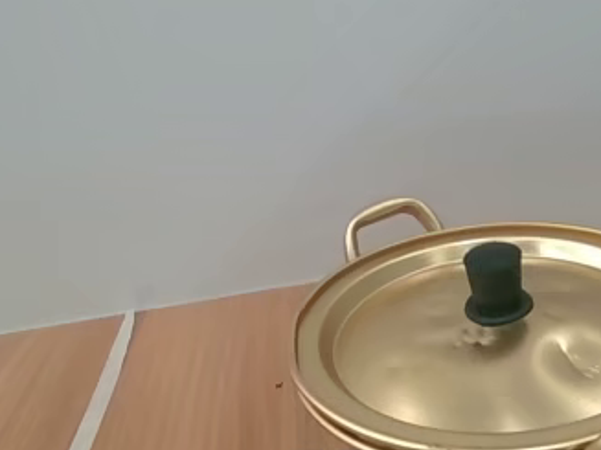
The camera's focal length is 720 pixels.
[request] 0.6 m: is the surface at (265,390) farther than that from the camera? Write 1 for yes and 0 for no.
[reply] 0
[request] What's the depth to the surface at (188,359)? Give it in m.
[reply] 0.441 m
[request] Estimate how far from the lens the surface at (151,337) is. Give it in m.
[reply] 0.475 m
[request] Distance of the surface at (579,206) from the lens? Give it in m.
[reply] 0.474 m
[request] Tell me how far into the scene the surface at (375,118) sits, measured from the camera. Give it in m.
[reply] 0.454 m
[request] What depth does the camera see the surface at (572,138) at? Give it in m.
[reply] 0.455 m
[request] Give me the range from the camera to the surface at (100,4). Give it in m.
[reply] 0.431 m
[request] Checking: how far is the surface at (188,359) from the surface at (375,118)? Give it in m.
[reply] 0.188 m
